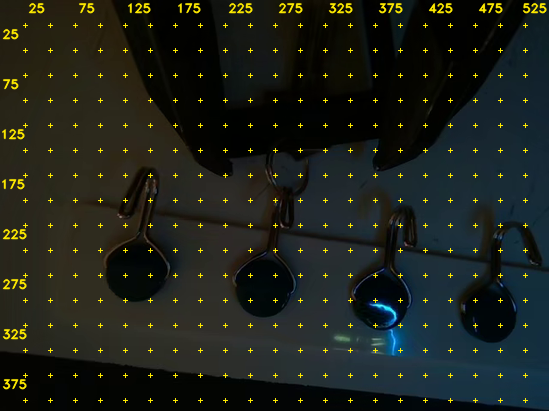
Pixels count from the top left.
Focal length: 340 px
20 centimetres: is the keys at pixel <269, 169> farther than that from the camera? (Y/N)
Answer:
N.
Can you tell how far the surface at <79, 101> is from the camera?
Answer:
10.8 centimetres.
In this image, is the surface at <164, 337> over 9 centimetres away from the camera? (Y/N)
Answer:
Y.
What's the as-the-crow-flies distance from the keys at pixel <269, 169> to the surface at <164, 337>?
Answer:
6.9 centimetres.
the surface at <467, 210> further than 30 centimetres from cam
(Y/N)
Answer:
N.
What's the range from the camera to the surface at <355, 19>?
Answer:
11.4 centimetres.
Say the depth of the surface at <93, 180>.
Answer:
11.0 centimetres.
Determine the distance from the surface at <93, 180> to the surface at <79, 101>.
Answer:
2.6 centimetres.
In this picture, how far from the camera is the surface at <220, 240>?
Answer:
11.6 centimetres.
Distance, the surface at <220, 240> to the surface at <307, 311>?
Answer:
4.0 centimetres.
